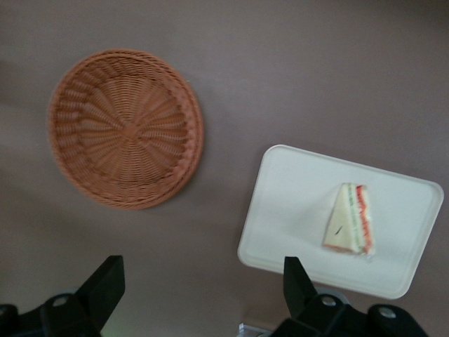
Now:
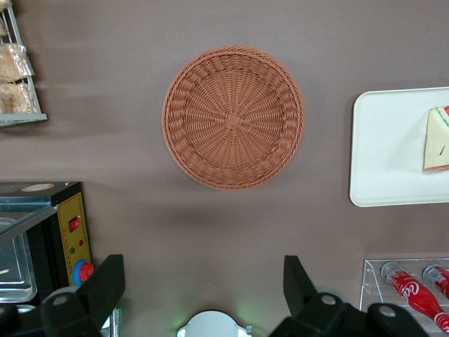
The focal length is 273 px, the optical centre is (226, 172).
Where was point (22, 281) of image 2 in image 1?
out of view
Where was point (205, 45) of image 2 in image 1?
[125, 44]
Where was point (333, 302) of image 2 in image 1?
on the gripper
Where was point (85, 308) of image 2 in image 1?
on the gripper
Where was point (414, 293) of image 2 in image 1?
out of view
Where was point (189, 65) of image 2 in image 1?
[91, 57]
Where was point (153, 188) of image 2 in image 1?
[32, 177]
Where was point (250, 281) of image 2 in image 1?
hidden
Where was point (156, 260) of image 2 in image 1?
[13, 257]
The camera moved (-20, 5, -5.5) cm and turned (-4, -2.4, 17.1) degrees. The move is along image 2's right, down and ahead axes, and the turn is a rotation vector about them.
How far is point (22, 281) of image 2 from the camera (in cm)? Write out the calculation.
Match in image 1: out of view, so can't triangulate
Depth ≈ 59.8 cm
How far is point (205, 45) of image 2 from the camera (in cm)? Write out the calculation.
Match in image 1: (125, 44)
Lens distortion: small
Corrected for the turn = (125, 44) rotated by (4, 2.4, -17.1) degrees = (98, 57)
Parallax in x = 98 − 205 = -107 px
Pixels from centre = 98 − 226 = -128 px
Depth = (focal length × move right − pixels from centre × move ahead) / parallax = (273 × (-20) − (-128) × (-5.5)) / (-107) = (-5460 − 704) / (-107) = -6164 / (-107) = 57.6 cm
